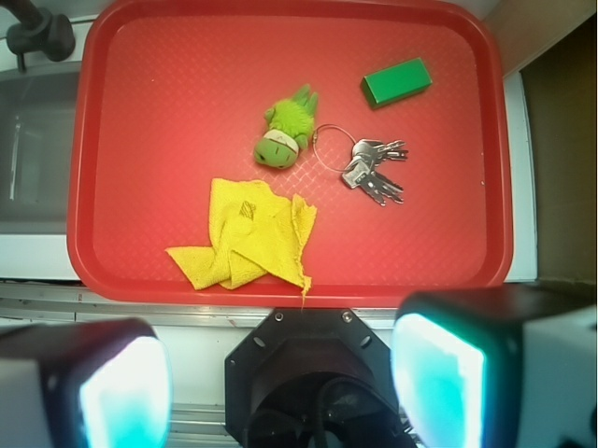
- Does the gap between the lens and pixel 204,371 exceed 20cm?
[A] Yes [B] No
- [A]
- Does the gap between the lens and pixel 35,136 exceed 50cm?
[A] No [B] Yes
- [A]
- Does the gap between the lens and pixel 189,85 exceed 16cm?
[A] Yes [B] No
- [A]
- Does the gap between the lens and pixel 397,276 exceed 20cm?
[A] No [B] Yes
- [B]
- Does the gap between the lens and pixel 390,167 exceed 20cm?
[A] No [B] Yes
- [B]
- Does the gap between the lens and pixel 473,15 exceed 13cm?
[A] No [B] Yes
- [B]
